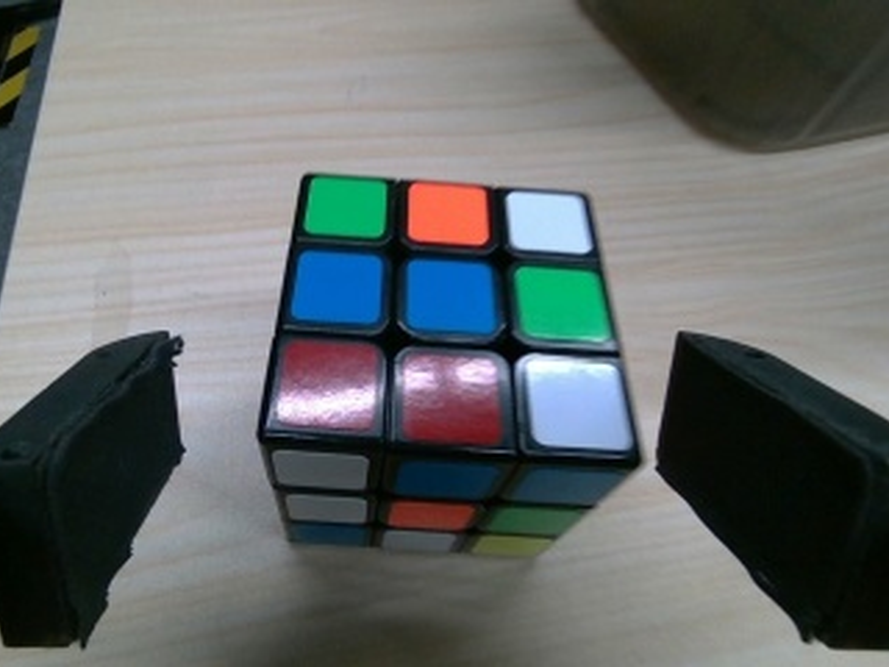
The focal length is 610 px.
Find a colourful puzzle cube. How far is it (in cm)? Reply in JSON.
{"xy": [448, 440], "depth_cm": 8.8}
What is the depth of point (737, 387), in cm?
8.0
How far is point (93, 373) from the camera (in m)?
0.08
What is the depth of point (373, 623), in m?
0.12
